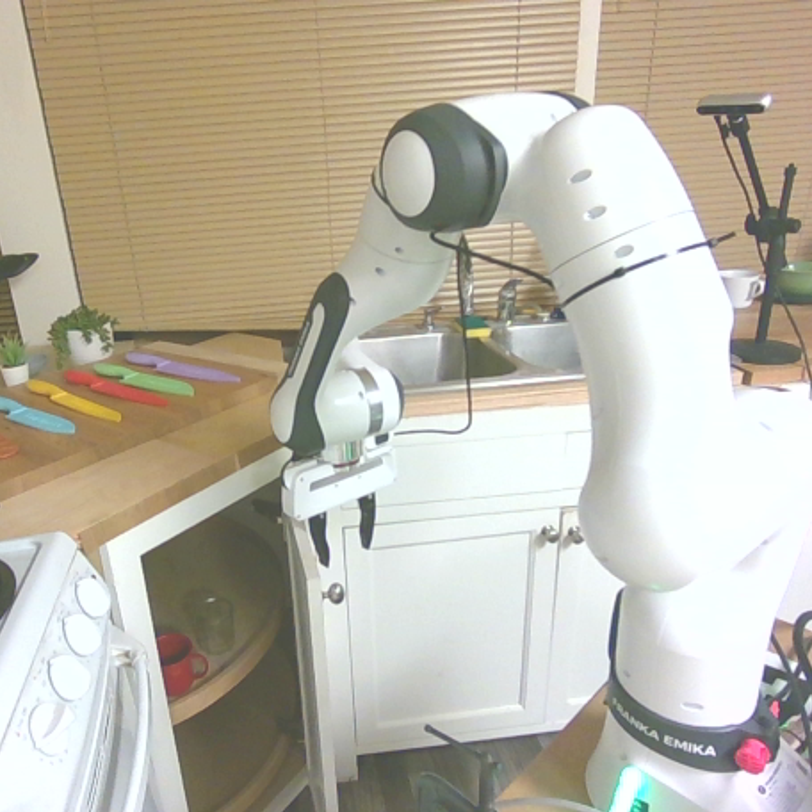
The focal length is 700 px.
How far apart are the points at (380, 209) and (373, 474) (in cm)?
47.3
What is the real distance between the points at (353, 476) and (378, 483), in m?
0.05
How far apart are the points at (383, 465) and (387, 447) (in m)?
0.03
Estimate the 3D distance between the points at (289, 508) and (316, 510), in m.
0.04
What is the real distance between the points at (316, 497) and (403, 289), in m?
0.38
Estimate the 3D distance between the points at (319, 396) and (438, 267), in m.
0.21
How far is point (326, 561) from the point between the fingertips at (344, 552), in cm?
4.5
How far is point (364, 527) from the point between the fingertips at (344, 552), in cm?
5.0
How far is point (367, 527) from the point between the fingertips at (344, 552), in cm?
5.4
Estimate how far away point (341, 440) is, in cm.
90.8
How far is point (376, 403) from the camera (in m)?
0.91
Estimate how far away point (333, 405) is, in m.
0.89
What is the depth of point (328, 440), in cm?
89.6
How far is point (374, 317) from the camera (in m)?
0.78
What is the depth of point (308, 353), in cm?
82.9
